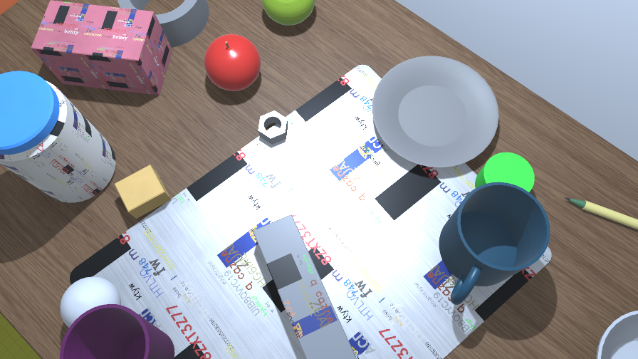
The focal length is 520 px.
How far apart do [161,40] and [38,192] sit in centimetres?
23.0

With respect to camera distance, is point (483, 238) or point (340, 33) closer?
point (483, 238)

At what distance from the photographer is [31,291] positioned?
1.845 feet

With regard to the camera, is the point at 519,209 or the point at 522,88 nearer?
the point at 519,209

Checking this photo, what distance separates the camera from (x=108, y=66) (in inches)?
23.49

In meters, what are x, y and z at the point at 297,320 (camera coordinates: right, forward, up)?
(-0.021, 0.510, -0.139)

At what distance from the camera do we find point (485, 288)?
553mm

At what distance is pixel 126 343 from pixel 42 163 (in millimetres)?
198

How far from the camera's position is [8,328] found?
4.455 ft

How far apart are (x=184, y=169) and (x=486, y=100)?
1.204 feet

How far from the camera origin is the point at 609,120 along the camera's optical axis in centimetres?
74.9

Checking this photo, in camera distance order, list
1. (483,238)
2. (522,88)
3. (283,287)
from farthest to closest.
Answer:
(522,88) → (483,238) → (283,287)

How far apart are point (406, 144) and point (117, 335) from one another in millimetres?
368

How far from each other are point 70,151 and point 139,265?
0.14 metres

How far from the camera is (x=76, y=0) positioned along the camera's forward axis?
702 millimetres

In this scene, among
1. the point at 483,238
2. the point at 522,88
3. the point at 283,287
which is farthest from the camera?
the point at 522,88

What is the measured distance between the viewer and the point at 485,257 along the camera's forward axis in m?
0.56

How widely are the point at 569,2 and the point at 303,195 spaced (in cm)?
41.2

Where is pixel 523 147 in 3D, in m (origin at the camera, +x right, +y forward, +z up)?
(0.241, 0.612, 0.037)

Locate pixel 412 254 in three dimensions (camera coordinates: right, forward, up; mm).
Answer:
(103, 567, -82)

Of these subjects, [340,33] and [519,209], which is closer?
[519,209]

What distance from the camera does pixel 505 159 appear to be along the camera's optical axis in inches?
22.28

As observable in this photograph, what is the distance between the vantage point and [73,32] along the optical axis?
1.933ft
